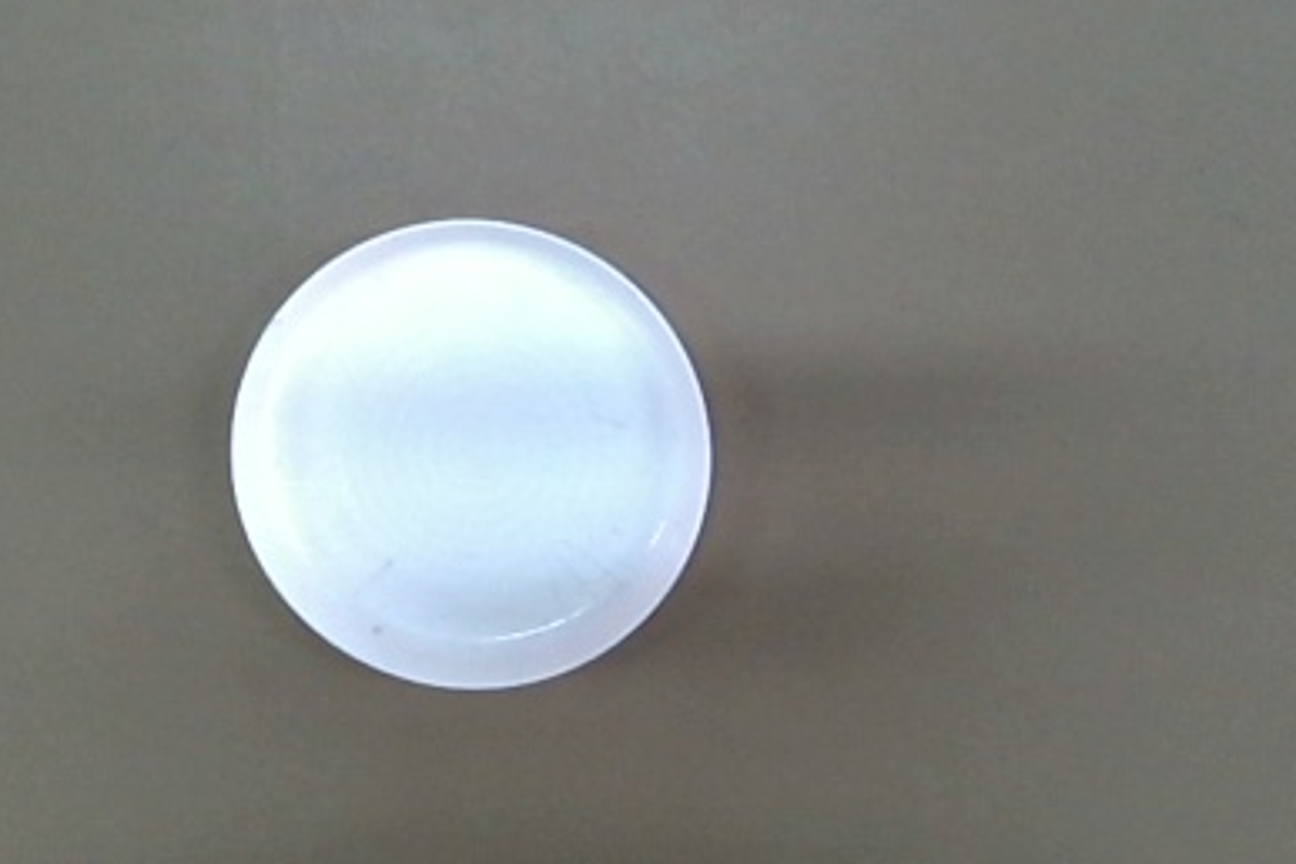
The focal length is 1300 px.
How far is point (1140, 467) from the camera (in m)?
0.519
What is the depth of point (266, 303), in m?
0.512
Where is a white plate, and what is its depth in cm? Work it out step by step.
Position in the image: (470, 406)
Edges: (232, 455), (708, 455)
Size in pixels = 708 − 232 = 476 px
Actual size ≈ 18.6 cm
Distance from the camera = focal length × actual size ÷ size in pixels = 1300 × 18.6 ÷ 476 = 50.8 cm
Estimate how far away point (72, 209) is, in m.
0.506
